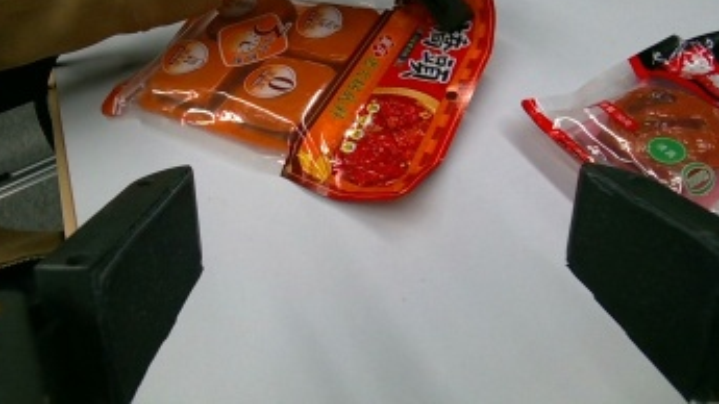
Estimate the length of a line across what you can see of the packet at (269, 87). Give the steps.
Actual size ~ 25.7 cm
Opposite edges: (124, 83), (472, 93)
Size in pixels = sqrt((472 - 124)**2 + (93 - 83)**2) = 348 px
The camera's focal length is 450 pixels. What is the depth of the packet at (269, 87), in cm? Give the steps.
Depth = focal length * actual size / size in pixels = 450 * 25.7 / 348 = 33.2 cm
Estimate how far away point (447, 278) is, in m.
0.219
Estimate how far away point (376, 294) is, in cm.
21.8
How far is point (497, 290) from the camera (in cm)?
21.1
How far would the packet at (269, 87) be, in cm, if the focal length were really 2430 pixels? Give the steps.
Depth = focal length * actual size / size in pixels = 2430 * 25.7 / 348 = 179.5 cm
